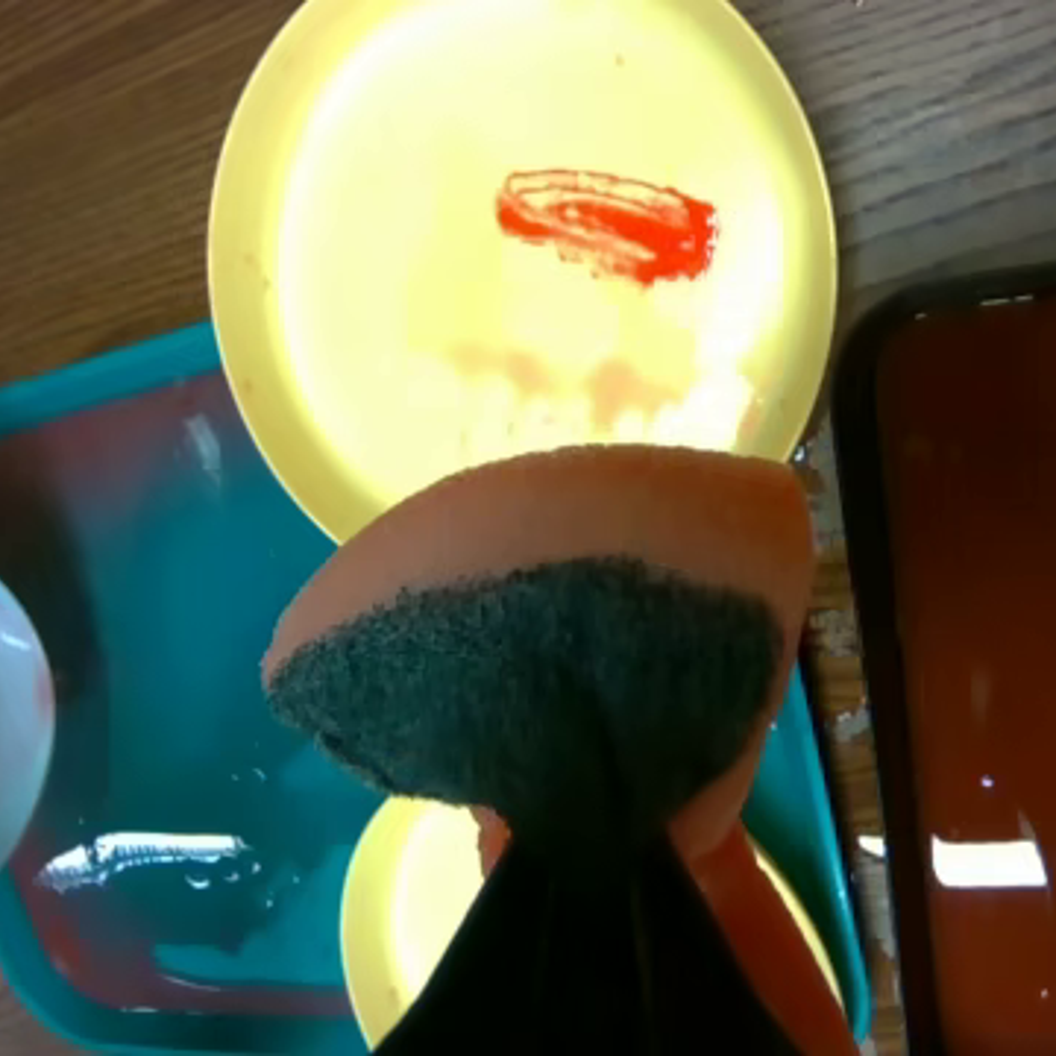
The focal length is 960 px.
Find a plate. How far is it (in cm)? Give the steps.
Position in the image: (526, 233)
Endpoints: (211, 291), (823, 177)
Size in the image = sqrt((823 - 211)^2 + (291 - 177)^2) = 623 px
Actual size ≈ 18.3 cm
Distance = focal length * actual size / size in the image = 960 * 18.3 / 623 = 28.2 cm
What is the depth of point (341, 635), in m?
0.09
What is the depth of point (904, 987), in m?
0.30
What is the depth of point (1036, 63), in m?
0.23
